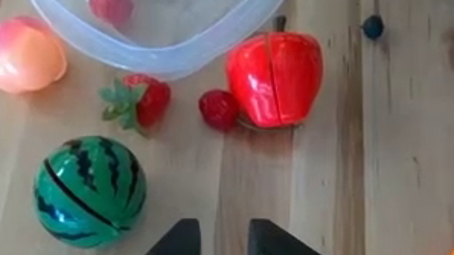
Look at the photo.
1. If you set the red pepper next to the strawberry @ (139, 95) on a table, which would be smaller?
strawberry
2. Check this for me: is the striped green ball @ (90, 182) narrower than 9 cm? (Y/N)
Y.
3. To place the red pepper at the strawberry @ (139, 95), which direction across the image would it travel, left or right?
left
4. Would a person carrying the pale orange ball @ (23, 55) over to the red pepper have to move it toward the right or the left side of the photo?
right
5. Using the red pepper as the anchor, say whether the striped green ball @ (90, 182) is right or left of it in the image.
left
6. On the screen, to get to the strawberry @ (139, 95), which vertical direction does the striped green ball @ (90, 182) need to take?
up
